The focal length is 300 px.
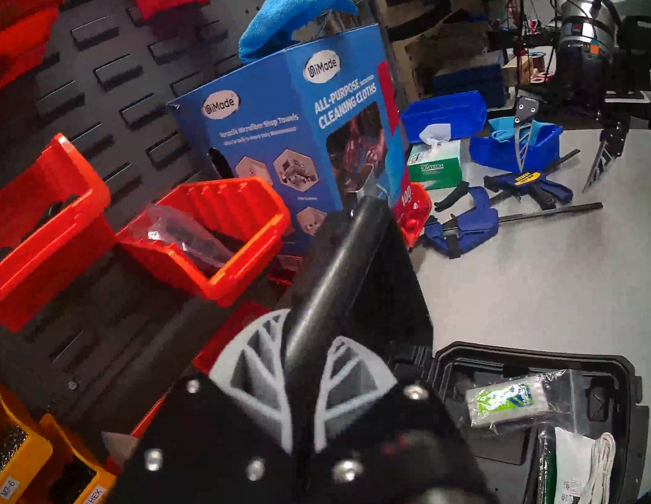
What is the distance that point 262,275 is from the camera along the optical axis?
0.41m

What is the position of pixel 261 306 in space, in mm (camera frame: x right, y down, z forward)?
(-81, 70, 375)

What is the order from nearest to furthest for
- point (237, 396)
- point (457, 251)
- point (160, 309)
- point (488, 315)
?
point (237, 396), point (160, 309), point (488, 315), point (457, 251)

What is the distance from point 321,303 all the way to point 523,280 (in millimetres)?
436

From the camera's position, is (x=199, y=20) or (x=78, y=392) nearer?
(x=78, y=392)

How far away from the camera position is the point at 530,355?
314 mm

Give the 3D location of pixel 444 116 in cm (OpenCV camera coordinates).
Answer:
(28.1, -31.7, 67.8)

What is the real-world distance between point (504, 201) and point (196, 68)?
593 mm

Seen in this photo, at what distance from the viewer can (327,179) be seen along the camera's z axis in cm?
25.9

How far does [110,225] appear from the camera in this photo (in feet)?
0.93

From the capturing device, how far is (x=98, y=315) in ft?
0.91

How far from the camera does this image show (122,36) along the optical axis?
0.862 ft

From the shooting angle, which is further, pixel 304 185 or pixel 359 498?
pixel 304 185

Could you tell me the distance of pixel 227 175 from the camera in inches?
12.79

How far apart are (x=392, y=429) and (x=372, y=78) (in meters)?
0.33

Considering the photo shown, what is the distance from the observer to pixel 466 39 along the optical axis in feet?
3.30

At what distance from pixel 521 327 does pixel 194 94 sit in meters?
0.48

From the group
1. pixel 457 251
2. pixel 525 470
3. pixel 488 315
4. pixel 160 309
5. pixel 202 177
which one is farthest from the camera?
pixel 457 251

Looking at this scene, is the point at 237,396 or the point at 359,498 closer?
the point at 359,498

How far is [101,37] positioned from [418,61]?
111.3cm

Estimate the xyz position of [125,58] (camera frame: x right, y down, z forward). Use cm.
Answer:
(-21.4, -21.1, 27.1)

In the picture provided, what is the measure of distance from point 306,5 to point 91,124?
237 mm

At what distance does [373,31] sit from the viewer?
299mm
